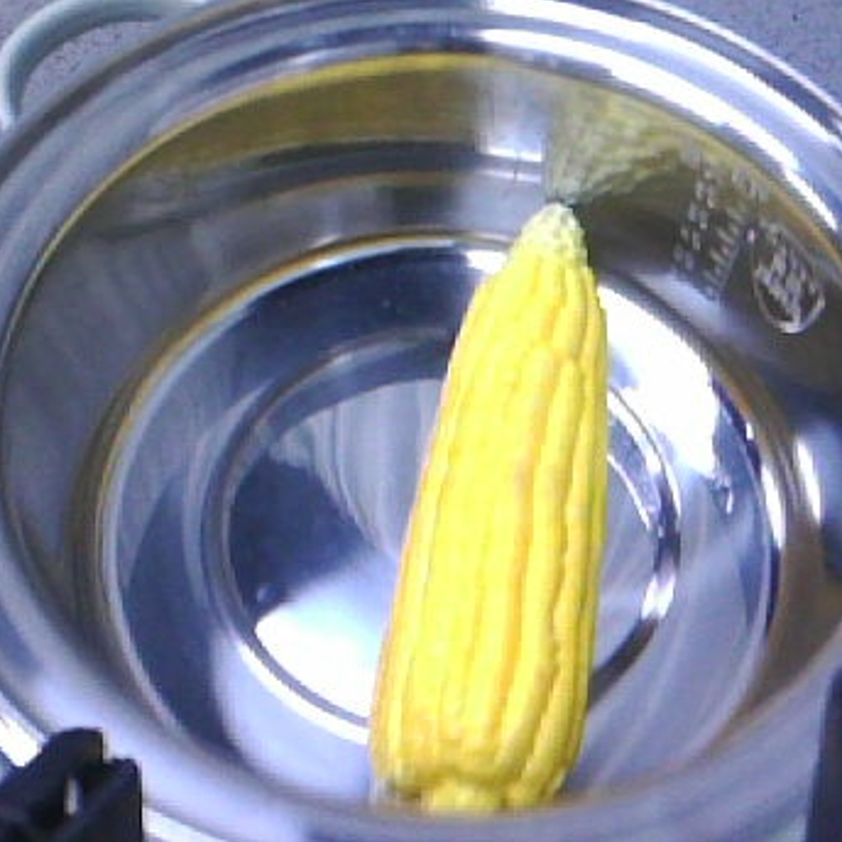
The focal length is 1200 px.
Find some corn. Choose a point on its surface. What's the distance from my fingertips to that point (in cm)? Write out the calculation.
Where the fingertips would meet: at (478, 806), depth ≈ 11.7 cm
Corn: at (485, 662), depth ≈ 26.7 cm
Forward = object depth - fingertip depth = 26.7 - 11.7 = 15.0 cm
Right of the fingertips ≈ 0.5 cm
Down from the fingertips ≈ 0.9 cm
Straight-line distance = √(forward² + right² + down²) = √(15.0² + 0.5² + 0.9²) = 15.0 cm
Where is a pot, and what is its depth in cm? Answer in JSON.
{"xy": [179, 319], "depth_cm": 33.5}
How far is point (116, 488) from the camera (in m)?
0.321
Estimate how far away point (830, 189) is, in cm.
28.9
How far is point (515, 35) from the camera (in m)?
0.306
